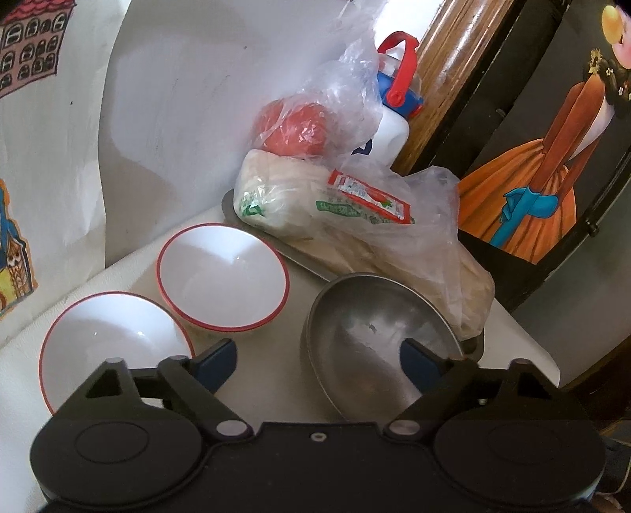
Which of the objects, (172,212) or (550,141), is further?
(550,141)

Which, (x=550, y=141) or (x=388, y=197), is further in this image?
(x=550, y=141)

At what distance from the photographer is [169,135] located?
176 mm

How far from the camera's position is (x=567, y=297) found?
101.7 cm

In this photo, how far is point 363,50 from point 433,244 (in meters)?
0.206

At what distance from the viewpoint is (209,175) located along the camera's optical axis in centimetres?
24.4

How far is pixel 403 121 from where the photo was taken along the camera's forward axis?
0.293 m

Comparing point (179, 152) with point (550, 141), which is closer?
point (179, 152)

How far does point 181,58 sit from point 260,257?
0.152m

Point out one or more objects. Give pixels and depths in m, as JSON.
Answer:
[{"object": "metal tray", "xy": [308, 268], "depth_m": 0.256}, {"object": "steel bowl", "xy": [375, 339], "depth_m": 0.206}, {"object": "dark painted panel", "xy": [552, 158], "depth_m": 0.563}]

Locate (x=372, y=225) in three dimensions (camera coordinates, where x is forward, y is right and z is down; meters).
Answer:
(0.240, 0.045, -0.039)

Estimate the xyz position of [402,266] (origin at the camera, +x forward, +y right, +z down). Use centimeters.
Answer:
(25.0, 7.3, -0.5)

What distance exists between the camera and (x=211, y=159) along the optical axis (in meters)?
0.234

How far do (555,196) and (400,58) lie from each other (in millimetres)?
746

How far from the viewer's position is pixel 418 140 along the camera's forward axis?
36.2cm

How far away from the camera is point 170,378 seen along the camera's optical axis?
78mm

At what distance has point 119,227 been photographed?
18.0 centimetres

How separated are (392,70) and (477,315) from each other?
0.269 metres
